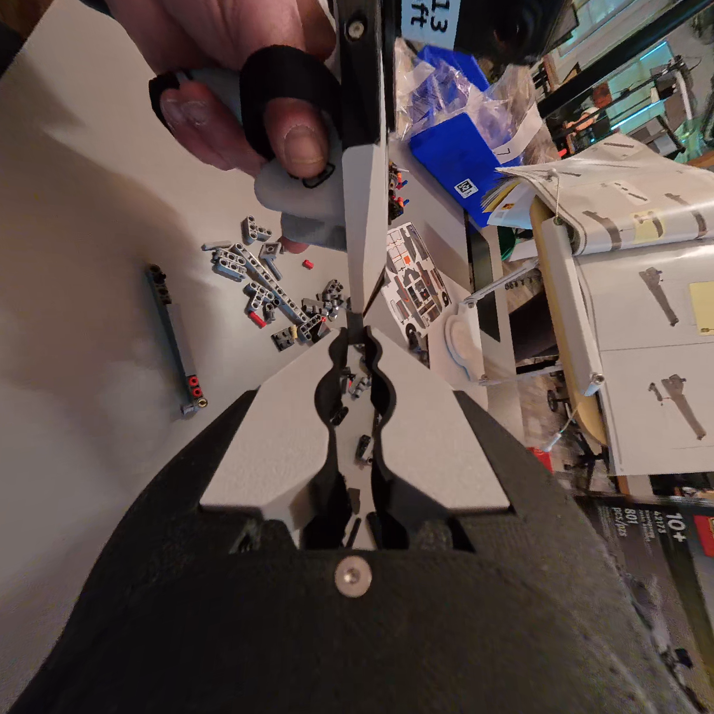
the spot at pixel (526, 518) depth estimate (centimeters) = 6
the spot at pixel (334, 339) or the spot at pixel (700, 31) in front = spot at pixel (334, 339)
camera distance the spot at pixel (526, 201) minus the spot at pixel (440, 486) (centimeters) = 43
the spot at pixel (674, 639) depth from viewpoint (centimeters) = 33
